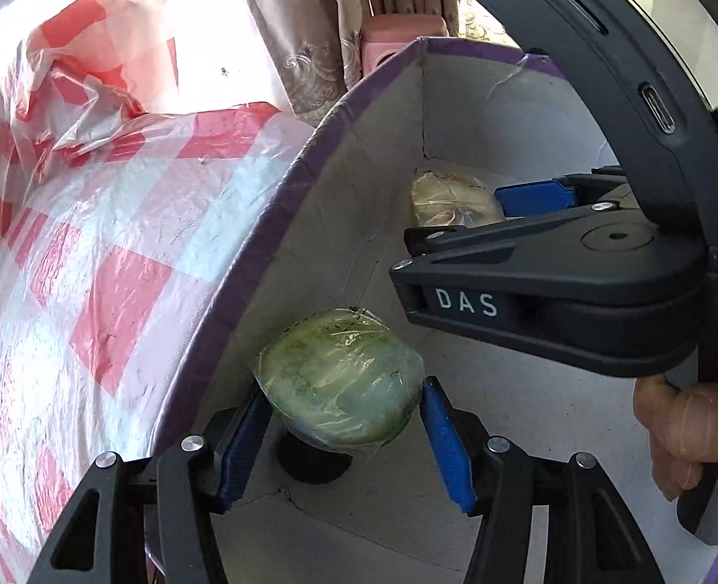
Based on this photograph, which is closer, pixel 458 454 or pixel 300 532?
pixel 458 454

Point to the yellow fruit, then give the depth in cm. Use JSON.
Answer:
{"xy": [450, 201], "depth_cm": 16.2}

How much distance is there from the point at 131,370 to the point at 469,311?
11.4 centimetres

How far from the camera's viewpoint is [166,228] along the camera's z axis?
0.114 metres

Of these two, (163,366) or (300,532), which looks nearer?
(163,366)

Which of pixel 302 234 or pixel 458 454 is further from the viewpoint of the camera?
pixel 302 234

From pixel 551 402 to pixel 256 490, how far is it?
0.597 feet

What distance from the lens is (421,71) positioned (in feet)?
0.570

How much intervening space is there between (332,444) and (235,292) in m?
0.057

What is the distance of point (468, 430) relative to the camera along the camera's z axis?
8.1 cm

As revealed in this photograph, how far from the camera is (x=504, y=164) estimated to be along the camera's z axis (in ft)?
0.747

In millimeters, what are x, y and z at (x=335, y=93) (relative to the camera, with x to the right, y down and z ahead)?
(-71, -677, 903)

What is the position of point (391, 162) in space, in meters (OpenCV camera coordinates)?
(0.022, -0.084, 0.190)

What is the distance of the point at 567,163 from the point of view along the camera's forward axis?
196mm

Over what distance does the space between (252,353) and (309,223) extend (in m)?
0.057

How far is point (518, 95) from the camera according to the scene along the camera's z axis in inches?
6.71

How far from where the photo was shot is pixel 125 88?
17.2cm

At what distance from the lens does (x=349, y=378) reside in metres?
0.103
